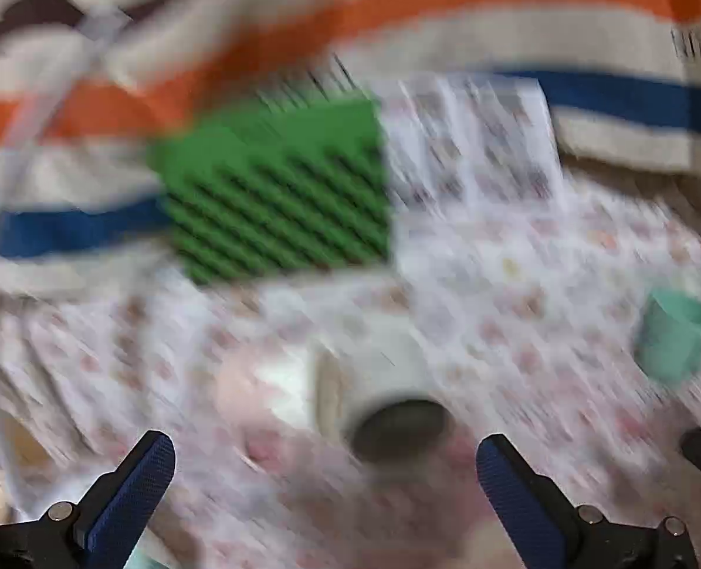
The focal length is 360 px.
Of pixel (x=316, y=389) and pixel (x=351, y=503), the more remote from the camera is pixel (x=316, y=389).
Pixel (x=602, y=218) appears at a camera distance of 35 centimeters.
Between pixel (x=214, y=181) and pixel (x=134, y=388), the lens is nearest to pixel (x=214, y=181).
Measured point to point, pixel (x=602, y=218) and pixel (x=134, y=388) are 59 centimeters apart.
A straight line from pixel (x=510, y=468) to pixel (x=316, y=389) would be 21 centimeters long.
Looking at pixel (x=544, y=408) and pixel (x=510, y=468), the camera sits closer to pixel (x=510, y=468).
In the real scene, pixel (x=351, y=503) and pixel (x=544, y=408) are separated by 20 centimeters, point to point.
